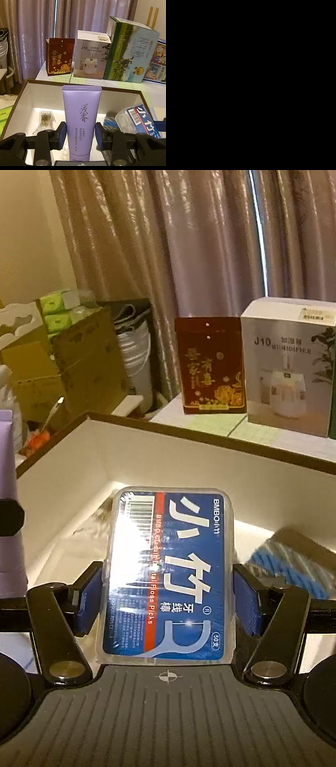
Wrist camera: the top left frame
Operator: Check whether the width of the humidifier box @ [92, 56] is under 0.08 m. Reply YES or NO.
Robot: NO.
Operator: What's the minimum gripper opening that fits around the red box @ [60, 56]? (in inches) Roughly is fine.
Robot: 4 in.
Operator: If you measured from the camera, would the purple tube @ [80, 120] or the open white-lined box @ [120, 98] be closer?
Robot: The purple tube.
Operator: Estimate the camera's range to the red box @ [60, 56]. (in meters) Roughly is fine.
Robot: 0.53 m.
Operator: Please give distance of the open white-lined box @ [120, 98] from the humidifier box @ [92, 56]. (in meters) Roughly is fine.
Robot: 0.22 m.
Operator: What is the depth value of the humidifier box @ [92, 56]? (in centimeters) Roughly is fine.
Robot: 52 cm.
